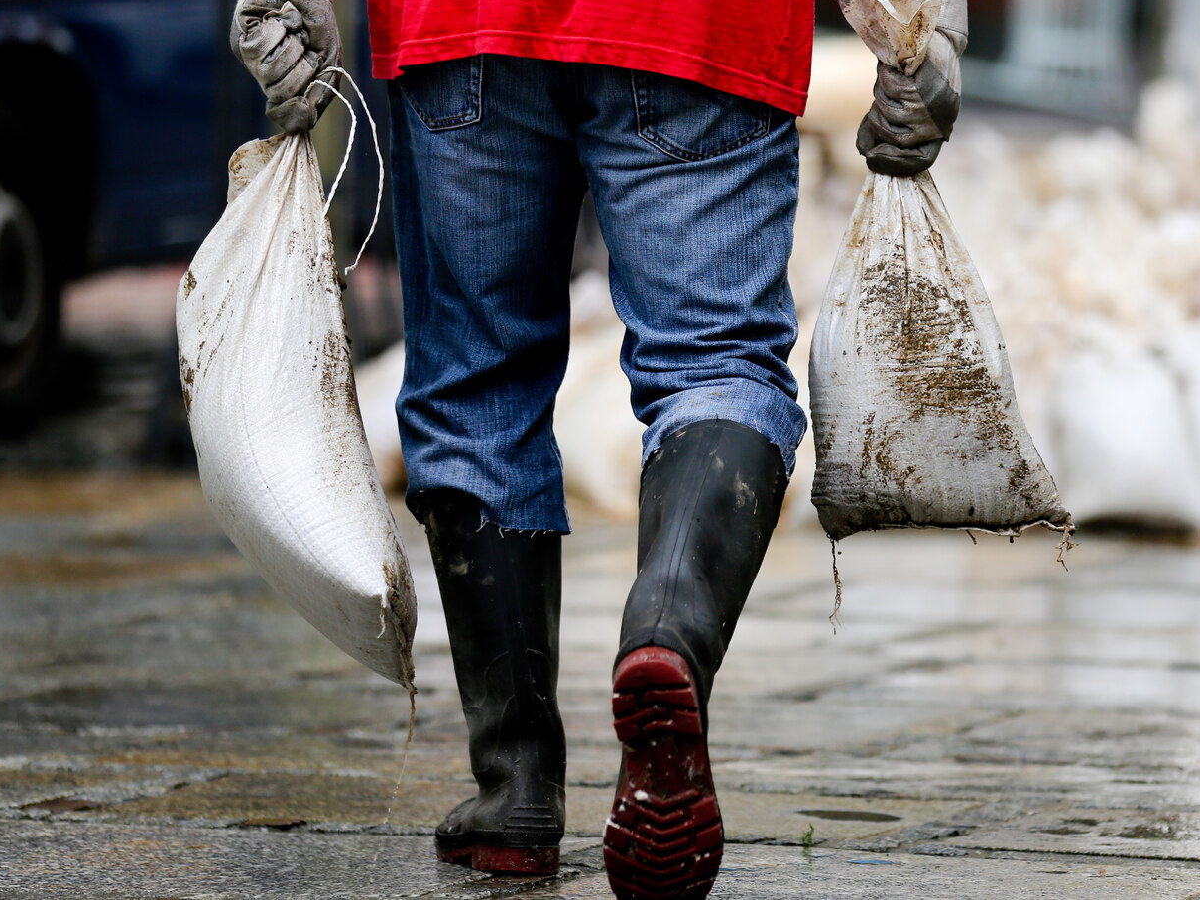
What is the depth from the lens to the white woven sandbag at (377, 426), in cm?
1271.9
